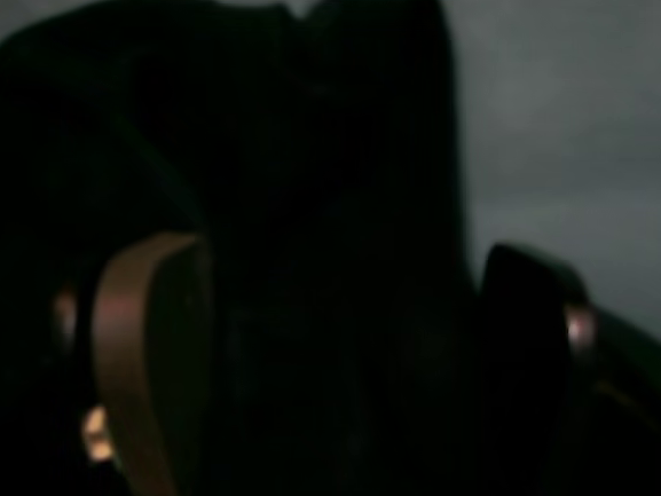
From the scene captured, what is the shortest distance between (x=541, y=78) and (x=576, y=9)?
0.015 metres

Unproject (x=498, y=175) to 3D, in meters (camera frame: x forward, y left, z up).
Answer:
(0.141, -0.038, 0.016)

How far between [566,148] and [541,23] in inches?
1.14

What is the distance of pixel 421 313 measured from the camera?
0.146 metres

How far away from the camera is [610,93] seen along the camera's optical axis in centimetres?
13.0

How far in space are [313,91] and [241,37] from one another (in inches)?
1.25

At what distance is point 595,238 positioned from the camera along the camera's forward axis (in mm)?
127

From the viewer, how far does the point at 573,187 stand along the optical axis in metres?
0.131

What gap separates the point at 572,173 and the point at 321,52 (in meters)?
0.072

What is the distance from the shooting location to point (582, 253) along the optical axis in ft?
0.421

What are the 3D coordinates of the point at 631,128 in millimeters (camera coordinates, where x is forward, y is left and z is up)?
(126, -60, 23)

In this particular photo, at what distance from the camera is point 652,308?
4.67 inches

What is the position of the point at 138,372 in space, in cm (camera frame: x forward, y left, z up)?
(7.8, 2.4, -1.6)

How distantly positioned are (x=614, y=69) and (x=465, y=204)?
0.040 meters

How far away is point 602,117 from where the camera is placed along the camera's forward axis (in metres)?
0.130

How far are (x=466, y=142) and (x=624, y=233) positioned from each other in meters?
0.041

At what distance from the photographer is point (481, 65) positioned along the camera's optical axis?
0.147 m

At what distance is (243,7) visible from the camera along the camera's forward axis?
193mm
